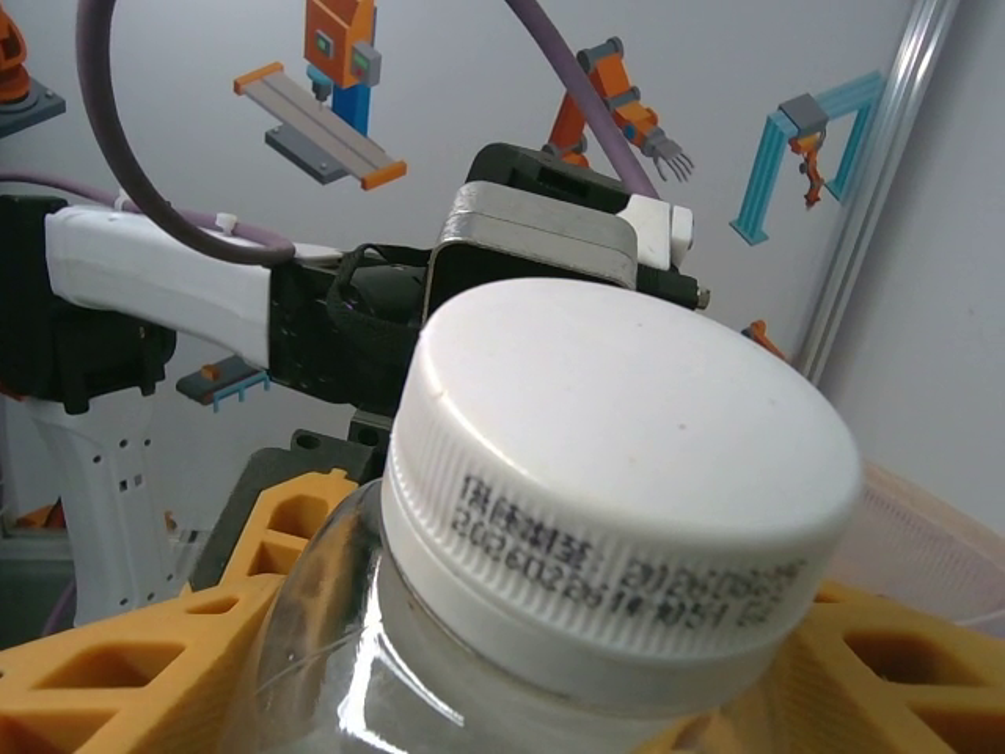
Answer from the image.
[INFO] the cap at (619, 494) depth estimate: 4.9 cm.
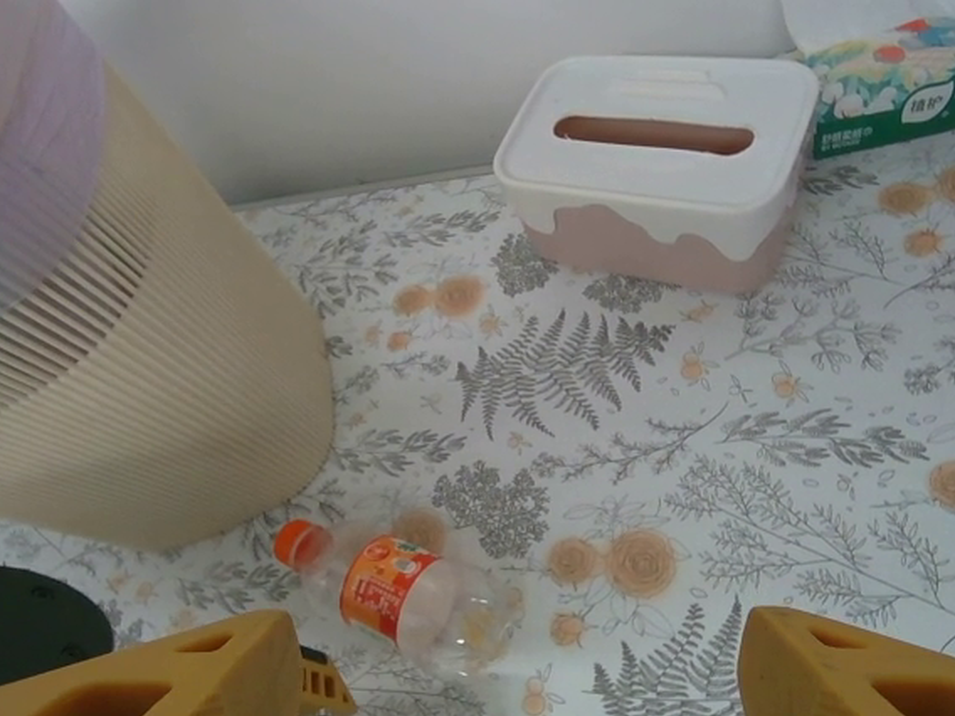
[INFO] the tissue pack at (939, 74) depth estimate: 40.8 cm.
